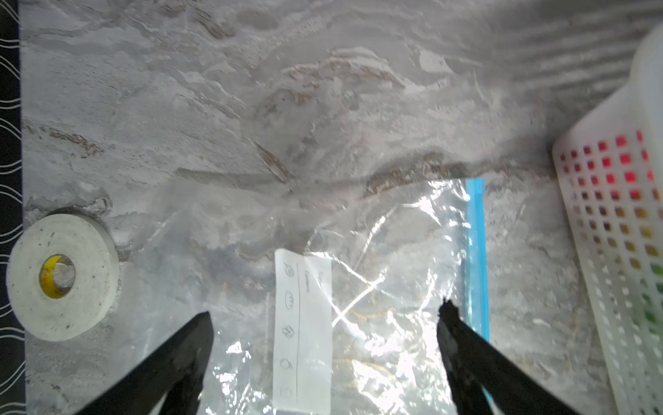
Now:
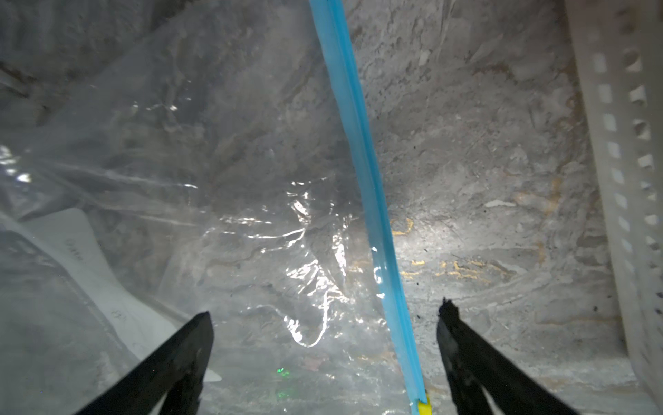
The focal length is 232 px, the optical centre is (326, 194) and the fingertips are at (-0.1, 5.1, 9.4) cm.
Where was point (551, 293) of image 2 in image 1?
[575, 397]
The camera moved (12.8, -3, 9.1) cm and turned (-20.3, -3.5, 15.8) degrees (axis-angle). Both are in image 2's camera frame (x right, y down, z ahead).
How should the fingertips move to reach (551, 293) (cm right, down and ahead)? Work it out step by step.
Same point in image 1: (575, 397)
Lens distortion: small, but non-square pixels can throw off triangulation
Depth ≈ 13.2 cm
Right of the camera ≈ 12.8 cm
Down from the camera ≈ 5.3 cm
Offset = (right, down, depth) − fingertips = (12.8, 5.3, 13.2) − (-0.1, 5.1, 9.4) = (12.9, 0.2, 3.8) cm
Would closing now pinch that exact spot? no
